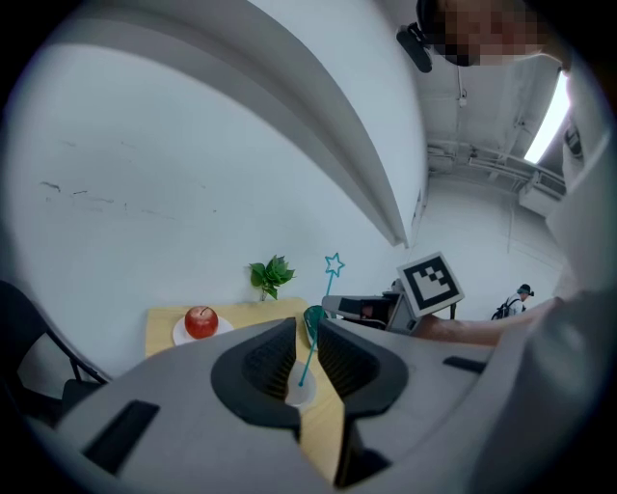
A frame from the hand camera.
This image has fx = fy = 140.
Q: Point x=359, y=235: more than 200cm from the lens or not? True or false?
A: False.
Q: How far does the camera sit from point x=228, y=343, in cm?
A: 6.6cm.
Q: Which one's nearer, point x=349, y=207 or point x=224, y=297?
A: Point x=224, y=297.
Q: Tell me the distance between the camera and point x=422, y=227. Use cm.
A: 236.8cm.
Q: Camera-to-point x=246, y=146 range, in cm?
A: 34.3cm.
Q: For this image, determine the depth of point x=208, y=242. Use cm.
A: 35.9cm.
